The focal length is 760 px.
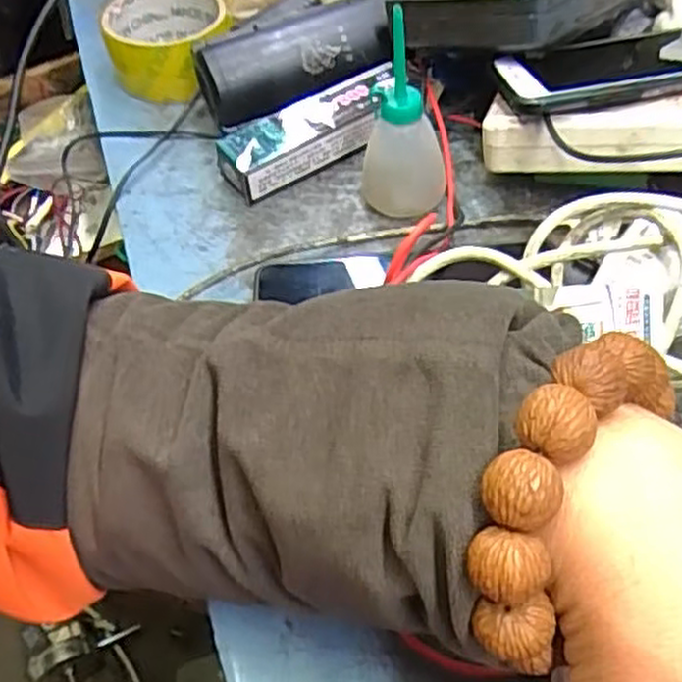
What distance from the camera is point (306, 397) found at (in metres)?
0.219

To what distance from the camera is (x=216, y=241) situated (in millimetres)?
449

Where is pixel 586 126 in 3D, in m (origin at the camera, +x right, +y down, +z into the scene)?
(0.129, -0.113, 0.397)

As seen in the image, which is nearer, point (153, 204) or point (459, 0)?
point (459, 0)

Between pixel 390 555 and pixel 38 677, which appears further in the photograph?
pixel 38 677

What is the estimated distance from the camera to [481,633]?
7.04 inches

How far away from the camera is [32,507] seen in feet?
0.867

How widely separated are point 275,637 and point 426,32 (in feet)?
1.118

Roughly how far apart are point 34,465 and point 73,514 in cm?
2.1

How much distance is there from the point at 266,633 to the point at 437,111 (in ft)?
1.100

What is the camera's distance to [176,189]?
47.8cm

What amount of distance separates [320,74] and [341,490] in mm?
353

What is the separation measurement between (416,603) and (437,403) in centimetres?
5.7

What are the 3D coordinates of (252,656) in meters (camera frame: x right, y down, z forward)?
(-0.034, 0.124, 0.301)

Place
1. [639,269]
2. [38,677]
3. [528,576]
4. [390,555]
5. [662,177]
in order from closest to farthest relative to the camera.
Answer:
[528,576], [390,555], [639,269], [662,177], [38,677]

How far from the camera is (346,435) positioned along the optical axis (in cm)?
20.4

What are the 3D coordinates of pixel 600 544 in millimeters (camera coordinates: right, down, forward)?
(59, 46, 169)

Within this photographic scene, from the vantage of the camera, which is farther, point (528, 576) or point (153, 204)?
point (153, 204)

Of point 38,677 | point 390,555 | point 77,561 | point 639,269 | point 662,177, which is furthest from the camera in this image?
point 38,677

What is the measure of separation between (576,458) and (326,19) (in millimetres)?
399

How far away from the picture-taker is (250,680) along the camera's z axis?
0.295 meters

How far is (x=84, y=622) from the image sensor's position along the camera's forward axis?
3.521ft

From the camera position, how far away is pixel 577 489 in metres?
0.176
